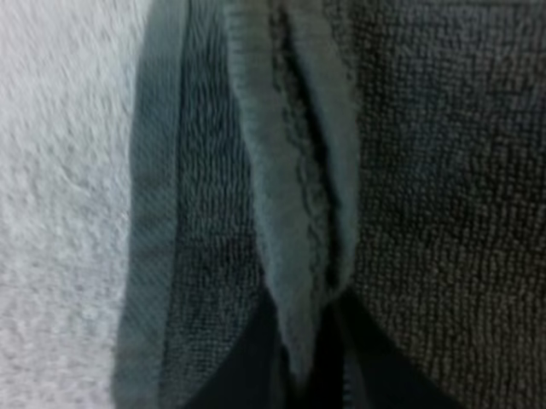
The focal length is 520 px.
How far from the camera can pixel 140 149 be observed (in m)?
0.16

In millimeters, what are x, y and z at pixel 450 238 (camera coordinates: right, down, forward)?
(44, 7, 135)

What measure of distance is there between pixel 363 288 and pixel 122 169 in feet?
0.31

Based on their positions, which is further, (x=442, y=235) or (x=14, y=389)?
(x=14, y=389)

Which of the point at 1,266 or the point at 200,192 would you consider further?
the point at 1,266

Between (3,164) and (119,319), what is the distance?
0.247 ft

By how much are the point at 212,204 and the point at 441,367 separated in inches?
2.94

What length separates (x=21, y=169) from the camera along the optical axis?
7.62 inches

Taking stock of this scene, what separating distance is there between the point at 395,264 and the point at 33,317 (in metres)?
0.14

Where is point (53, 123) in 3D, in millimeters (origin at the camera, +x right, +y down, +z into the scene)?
(-81, -32, 189)

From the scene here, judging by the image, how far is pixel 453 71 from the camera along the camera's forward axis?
135 mm

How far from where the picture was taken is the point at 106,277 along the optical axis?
0.19 metres

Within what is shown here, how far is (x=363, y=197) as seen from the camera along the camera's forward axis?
0.454 ft

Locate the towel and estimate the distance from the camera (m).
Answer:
(418, 170), 0.137 m

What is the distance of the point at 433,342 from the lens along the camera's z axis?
133mm

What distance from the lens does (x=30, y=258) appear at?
19.5 centimetres

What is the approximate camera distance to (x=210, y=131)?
14.7 centimetres
